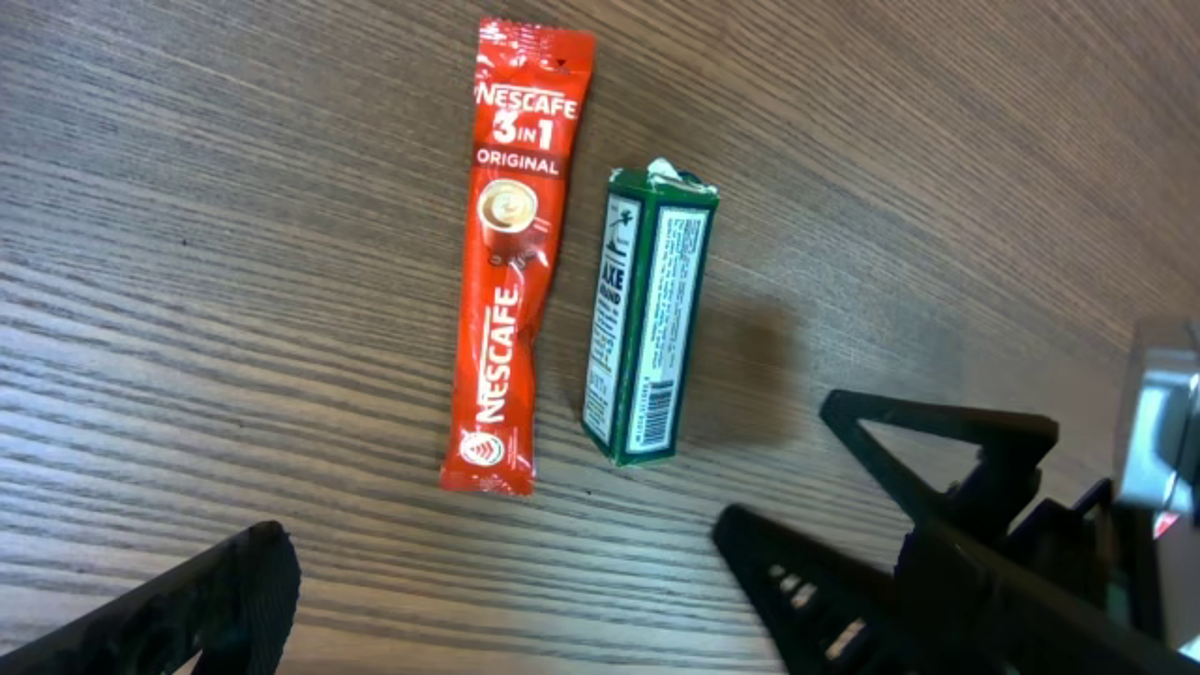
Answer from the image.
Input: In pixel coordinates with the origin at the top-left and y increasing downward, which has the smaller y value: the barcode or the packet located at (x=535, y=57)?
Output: the packet
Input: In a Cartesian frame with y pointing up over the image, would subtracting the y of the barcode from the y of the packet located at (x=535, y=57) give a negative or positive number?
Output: positive
